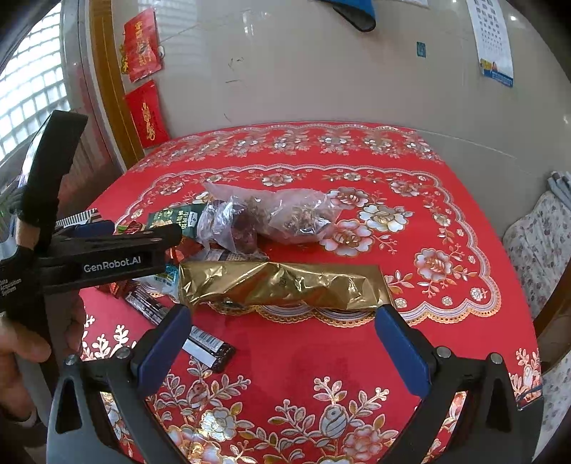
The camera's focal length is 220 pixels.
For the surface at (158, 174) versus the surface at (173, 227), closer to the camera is the surface at (173, 227).
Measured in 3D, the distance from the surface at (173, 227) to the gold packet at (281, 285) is 98 mm.
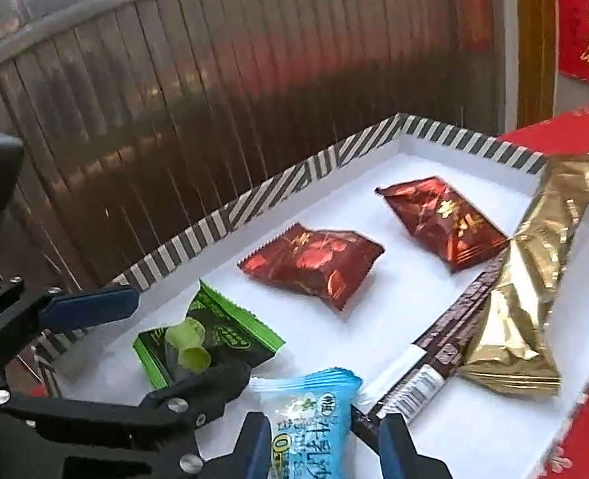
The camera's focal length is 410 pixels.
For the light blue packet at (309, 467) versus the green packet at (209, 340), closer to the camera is the light blue packet.
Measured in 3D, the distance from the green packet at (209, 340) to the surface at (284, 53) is 380 mm.
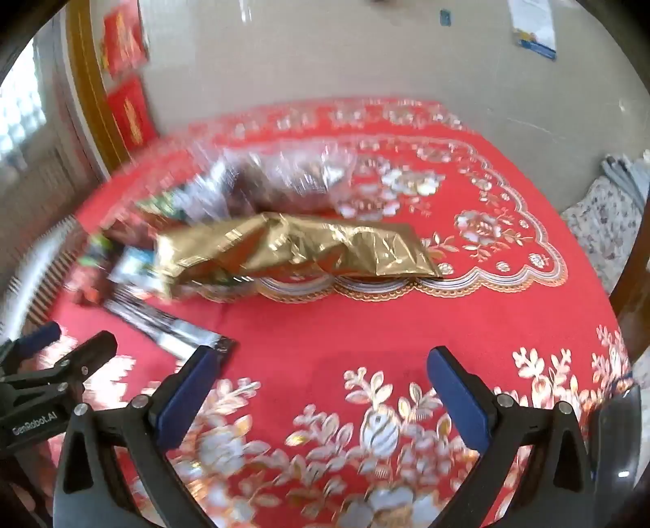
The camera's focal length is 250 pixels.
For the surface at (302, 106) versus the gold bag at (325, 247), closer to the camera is the gold bag at (325, 247).
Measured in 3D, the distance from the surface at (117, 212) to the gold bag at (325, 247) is 362 mm.
